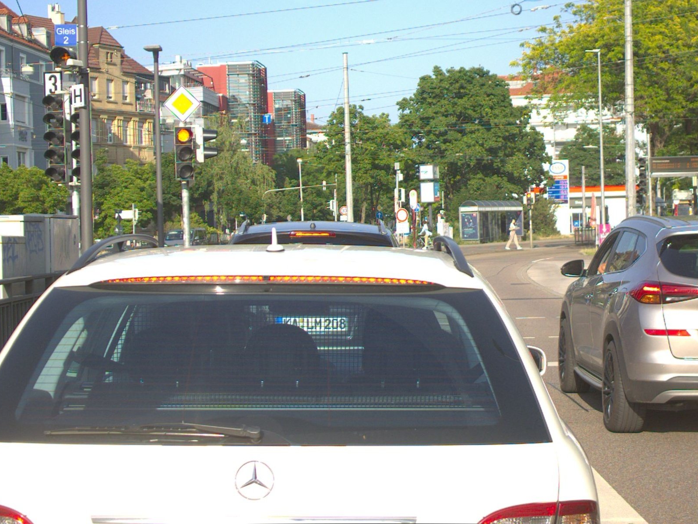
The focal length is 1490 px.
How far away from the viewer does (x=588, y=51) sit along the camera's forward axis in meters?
68.3

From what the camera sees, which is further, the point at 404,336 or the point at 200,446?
the point at 404,336

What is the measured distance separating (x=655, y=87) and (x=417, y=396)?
218 ft

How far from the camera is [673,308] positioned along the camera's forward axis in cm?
1054

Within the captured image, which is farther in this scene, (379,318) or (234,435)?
(379,318)

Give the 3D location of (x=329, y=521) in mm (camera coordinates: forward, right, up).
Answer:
(3317, -43, -570)

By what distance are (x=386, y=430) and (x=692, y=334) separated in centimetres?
788

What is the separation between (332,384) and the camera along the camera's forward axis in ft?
12.0

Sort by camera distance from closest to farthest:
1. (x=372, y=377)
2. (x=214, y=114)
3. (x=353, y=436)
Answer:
(x=353, y=436) < (x=372, y=377) < (x=214, y=114)

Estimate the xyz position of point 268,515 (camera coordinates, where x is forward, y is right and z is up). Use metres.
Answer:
(3.28, -0.18, -0.55)

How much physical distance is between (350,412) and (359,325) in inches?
10.0

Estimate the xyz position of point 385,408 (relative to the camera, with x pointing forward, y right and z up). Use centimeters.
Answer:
(395, 10, -39)

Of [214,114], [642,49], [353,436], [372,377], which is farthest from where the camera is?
[642,49]

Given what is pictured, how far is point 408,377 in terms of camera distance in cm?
353

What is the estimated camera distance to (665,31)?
68.6m

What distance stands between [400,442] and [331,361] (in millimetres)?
427

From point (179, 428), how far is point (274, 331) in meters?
0.33

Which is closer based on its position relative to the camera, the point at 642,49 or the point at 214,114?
the point at 214,114

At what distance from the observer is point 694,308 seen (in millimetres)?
10394

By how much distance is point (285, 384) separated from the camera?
3.62 m

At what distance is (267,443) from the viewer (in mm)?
3370

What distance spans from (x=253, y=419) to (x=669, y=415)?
8353mm

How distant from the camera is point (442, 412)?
3.55m
